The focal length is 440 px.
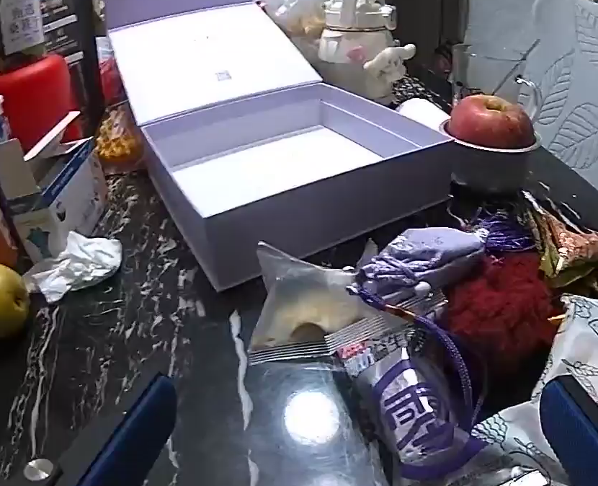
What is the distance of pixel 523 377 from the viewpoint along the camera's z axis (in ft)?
0.723

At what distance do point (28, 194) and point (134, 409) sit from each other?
28.1 cm

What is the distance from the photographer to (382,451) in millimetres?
197

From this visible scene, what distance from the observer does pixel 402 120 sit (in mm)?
407

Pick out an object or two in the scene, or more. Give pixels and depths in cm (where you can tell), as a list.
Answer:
- open lavender box [313, 161]: 45.4 cm
- bowl [491, 172]: 35.4 cm
- clear bag [299, 306]
- red fluffy ball [500, 306]: 19.9 cm
- purple pouch [420, 255]: 22.1 cm
- black marble table [184, 335]: 27.3 cm

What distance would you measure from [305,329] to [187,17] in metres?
0.499

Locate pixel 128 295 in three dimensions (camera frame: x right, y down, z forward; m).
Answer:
(-0.126, 0.038, 0.308)

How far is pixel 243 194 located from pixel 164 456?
255 millimetres

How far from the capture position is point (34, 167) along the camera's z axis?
29.5 centimetres

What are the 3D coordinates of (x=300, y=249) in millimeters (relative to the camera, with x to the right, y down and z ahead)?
(1, 4, 322)

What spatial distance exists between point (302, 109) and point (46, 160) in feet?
0.993

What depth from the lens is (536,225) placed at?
0.841 ft

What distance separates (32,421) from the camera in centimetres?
21.7

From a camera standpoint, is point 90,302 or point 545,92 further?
point 545,92

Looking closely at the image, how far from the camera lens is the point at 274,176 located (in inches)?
16.90

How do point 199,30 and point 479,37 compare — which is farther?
point 479,37

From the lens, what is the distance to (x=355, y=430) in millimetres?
209
